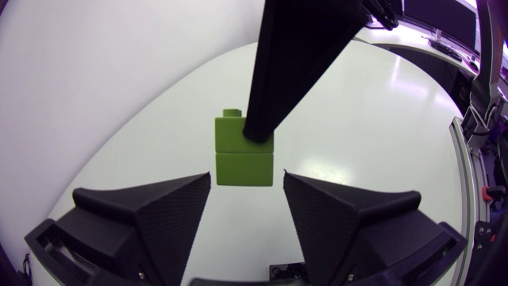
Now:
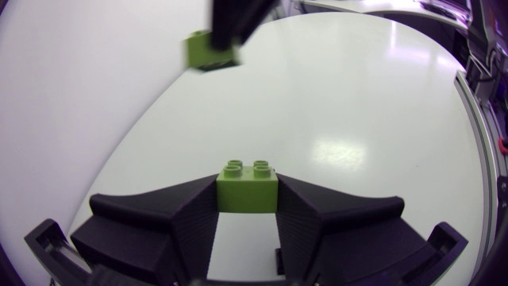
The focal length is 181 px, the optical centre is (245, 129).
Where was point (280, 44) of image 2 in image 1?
hidden
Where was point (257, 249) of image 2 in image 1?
[249, 264]
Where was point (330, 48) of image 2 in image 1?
[338, 77]
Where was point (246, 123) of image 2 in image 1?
hidden
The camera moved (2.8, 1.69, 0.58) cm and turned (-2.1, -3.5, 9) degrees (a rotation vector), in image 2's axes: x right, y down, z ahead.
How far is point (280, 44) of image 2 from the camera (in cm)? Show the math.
Match in image 1: hidden, so can't triangulate
Depth ≈ 52.1 cm
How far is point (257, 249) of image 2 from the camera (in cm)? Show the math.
Match in image 1: (249, 264)
Lens distortion: too large to triangulate
Depth ≈ 17.7 cm
